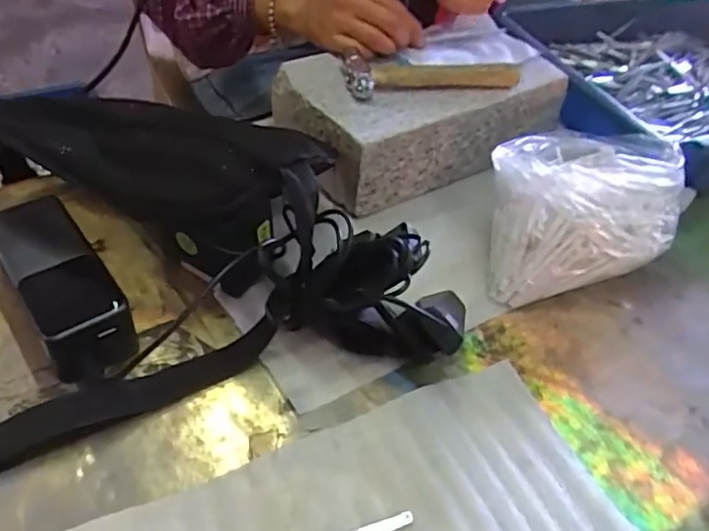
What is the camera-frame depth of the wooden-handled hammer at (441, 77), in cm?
53.5
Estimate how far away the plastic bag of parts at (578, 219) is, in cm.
49.3
